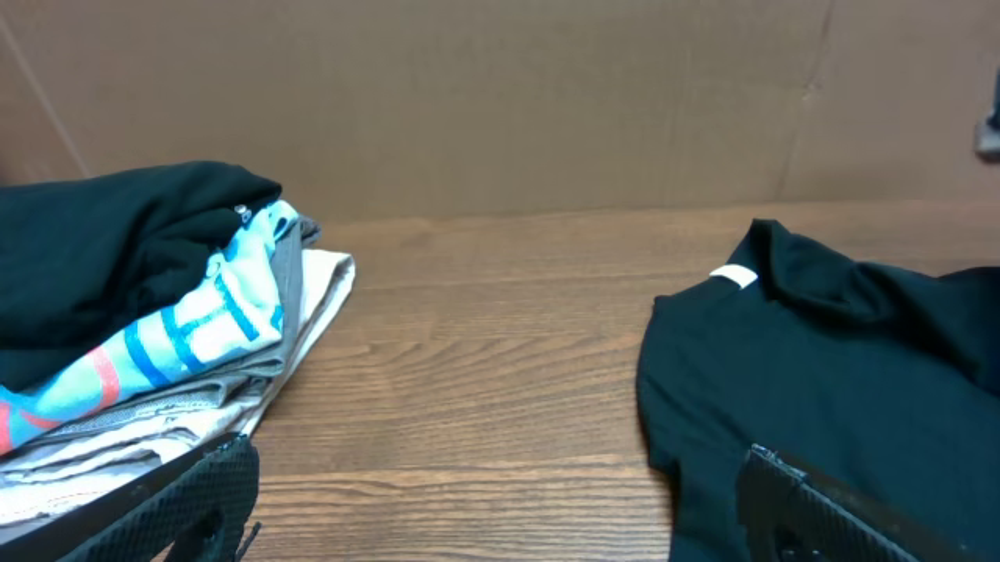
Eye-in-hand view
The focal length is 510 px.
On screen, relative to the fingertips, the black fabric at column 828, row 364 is higher.
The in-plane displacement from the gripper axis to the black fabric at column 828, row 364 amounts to 23.3 centimetres right and 13.8 centimetres down.
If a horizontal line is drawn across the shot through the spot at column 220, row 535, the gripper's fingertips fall above it.
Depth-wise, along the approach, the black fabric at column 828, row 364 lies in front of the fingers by 22.7 centimetres.
